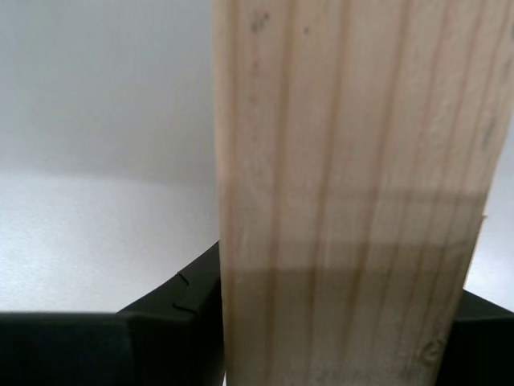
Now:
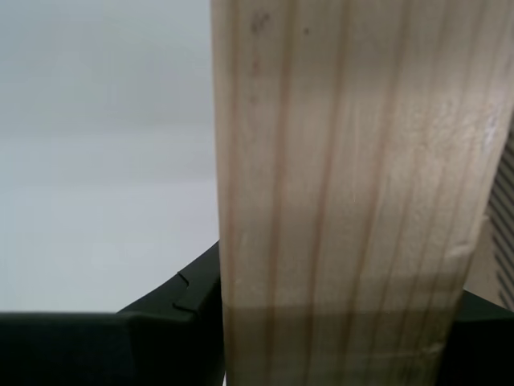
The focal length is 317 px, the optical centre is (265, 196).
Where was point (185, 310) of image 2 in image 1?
on the gripper
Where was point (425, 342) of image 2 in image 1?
on the gripper
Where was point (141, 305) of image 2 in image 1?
on the gripper
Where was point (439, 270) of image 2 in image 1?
moved
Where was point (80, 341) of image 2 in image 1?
on the gripper
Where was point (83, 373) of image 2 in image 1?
on the gripper
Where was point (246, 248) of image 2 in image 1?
moved
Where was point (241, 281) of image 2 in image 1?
moved
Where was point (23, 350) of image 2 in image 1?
on the gripper
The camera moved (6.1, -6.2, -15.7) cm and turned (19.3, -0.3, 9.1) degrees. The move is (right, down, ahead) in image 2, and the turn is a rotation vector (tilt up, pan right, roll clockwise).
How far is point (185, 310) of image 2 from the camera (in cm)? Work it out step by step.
Same point in image 1: it moves with the camera, so can't triangulate
Depth by eye ≈ 5.8 cm
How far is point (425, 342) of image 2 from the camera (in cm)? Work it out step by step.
Same point in image 1: it moves with the camera, so can't triangulate
Depth by eye ≈ 6.0 cm
